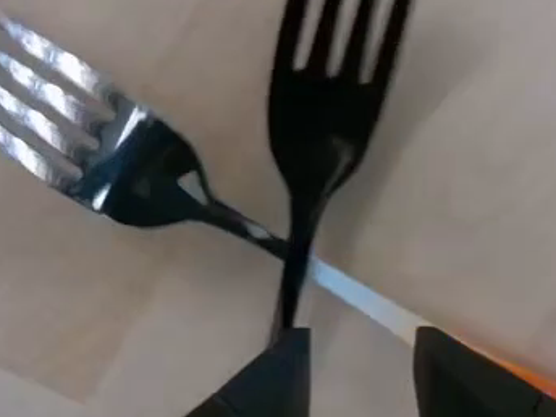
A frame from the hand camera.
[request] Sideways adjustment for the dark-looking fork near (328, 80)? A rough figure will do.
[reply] left 1 cm
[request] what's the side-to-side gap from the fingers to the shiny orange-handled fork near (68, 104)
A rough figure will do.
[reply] left 6 cm
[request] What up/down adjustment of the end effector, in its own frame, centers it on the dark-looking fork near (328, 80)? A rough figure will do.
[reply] up 5 cm
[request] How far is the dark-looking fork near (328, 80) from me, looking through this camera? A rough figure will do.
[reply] around 11 cm
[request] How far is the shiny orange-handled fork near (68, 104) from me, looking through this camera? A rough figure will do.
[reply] around 10 cm
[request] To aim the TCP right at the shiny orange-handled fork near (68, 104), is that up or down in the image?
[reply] up
